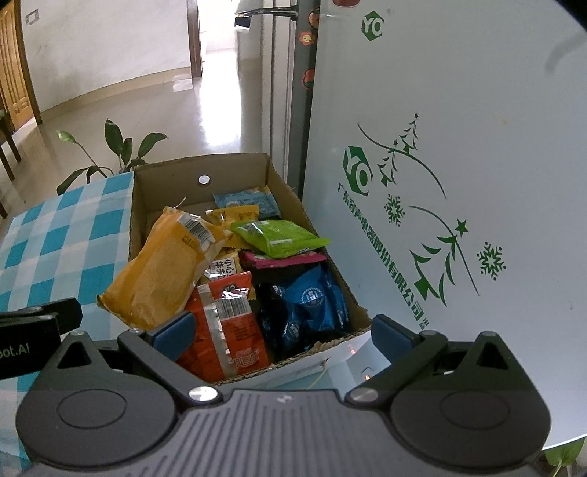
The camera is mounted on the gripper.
Q1. Straight-line distance, the large orange bag @ column 165, row 264 to the light blue packet @ column 245, row 200?
(A) 19.6 centimeters
(B) 44.5 centimeters
(C) 29.5 centimeters
A1. A

Q2. Is the tall white appliance panel @ column 458, row 165 set back farther from the camera than the green packet @ column 278, row 236?
(A) Yes
(B) No
A2. B

Q3. camera to the red-orange packet @ column 223, row 326 distance pls
(A) 46.6 centimeters
(B) 4.5 centimeters
(C) 9.9 centimeters
(D) 21.5 centimeters
A3. D

Q4. Could you check if point column 506, row 276 is closer to the camera than 21 centimeters?
(A) No
(B) Yes
A4. B

Q5. Which is further into the scene, the light blue packet @ column 245, row 200 or the large orange bag @ column 165, row 264?
(A) the light blue packet
(B) the large orange bag
A5. A

Q6. Please report how much more distance separates the camera from point column 223, row 57 than from point column 193, row 301.
(A) 91.7 centimeters
(B) 237.9 centimeters
(C) 147.7 centimeters
(D) 56.9 centimeters
A6. B

Q7. distance camera point column 264, row 99
(A) 27.5 centimeters
(B) 41.0 centimeters
A7. B

